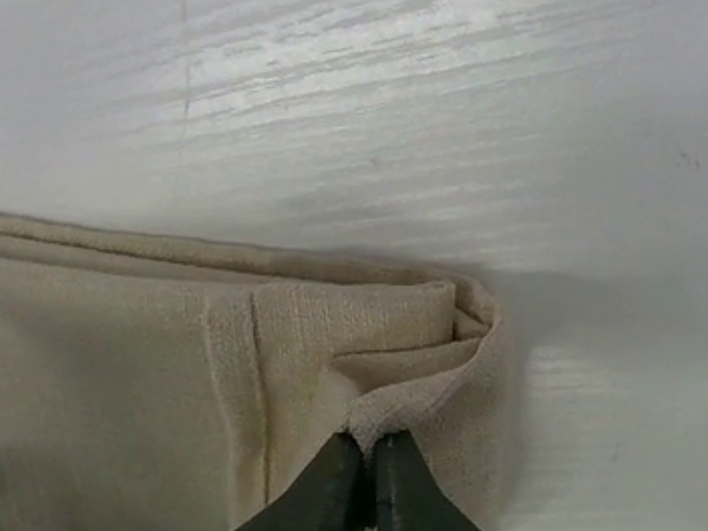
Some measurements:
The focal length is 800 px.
[request] Quick one: depth of the spot at pixel column 544, row 210? Tell me briefly.
[reply] Roughly 16.1 centimeters.
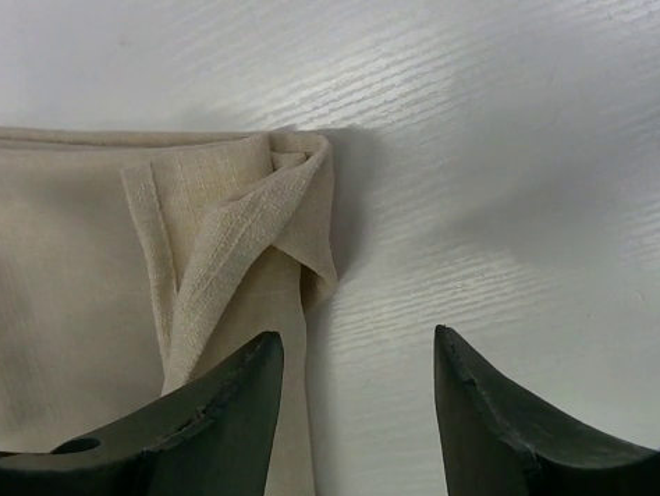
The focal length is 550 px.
[request] Quick one: depth of the spot at pixel column 0, row 127? Tell me briefly.
[reply] Roughly 24.5 centimeters.
